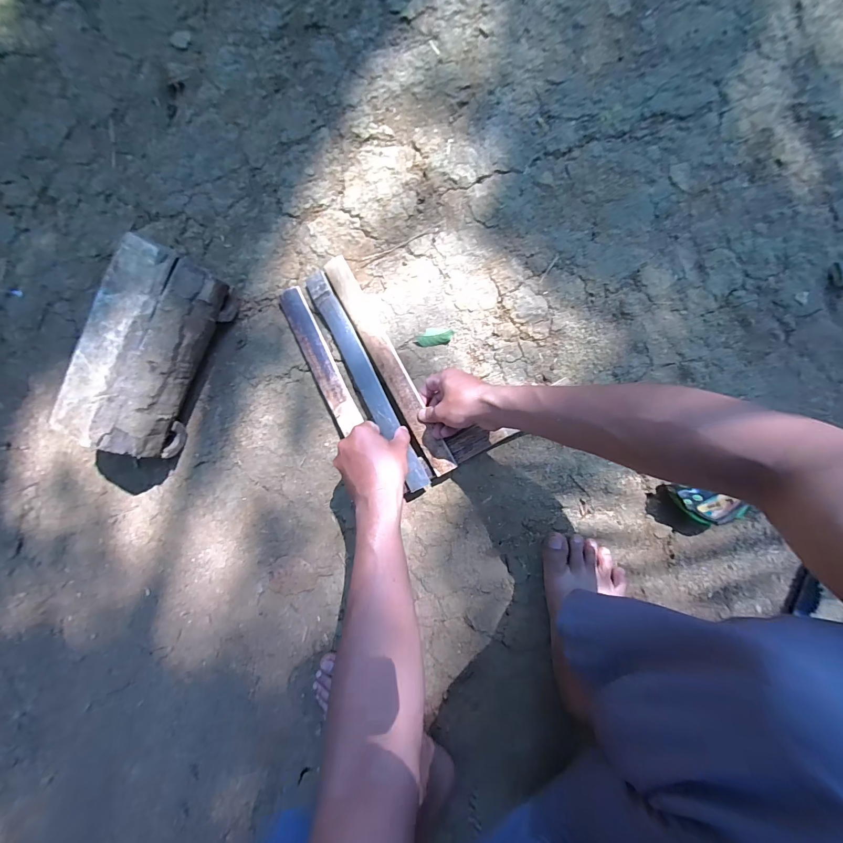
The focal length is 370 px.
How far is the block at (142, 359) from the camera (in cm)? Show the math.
Opposite edges: (175, 251), (95, 450)
Physical size ≈ 31.5 cm
Size in pixels = √((175 − 95)² + (450 − 251)²) = 214 px
Distance from the camera = focal length × physical size ÷ size in pixels = 370 × 31.5 ÷ 214 = 54.5 cm
